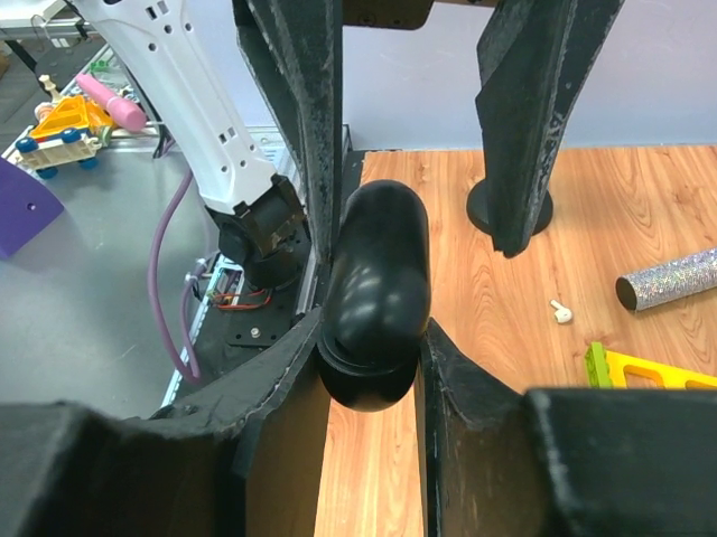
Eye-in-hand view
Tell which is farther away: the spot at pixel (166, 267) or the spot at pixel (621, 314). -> The spot at pixel (166, 267)
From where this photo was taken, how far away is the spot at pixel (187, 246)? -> 654 millimeters
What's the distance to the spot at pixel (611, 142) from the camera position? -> 725 millimeters
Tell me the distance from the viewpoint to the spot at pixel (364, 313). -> 105 millimeters
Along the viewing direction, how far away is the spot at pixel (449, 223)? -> 617 millimeters
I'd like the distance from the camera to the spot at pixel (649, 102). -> 666 millimeters
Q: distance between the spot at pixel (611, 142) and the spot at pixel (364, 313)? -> 764 millimeters
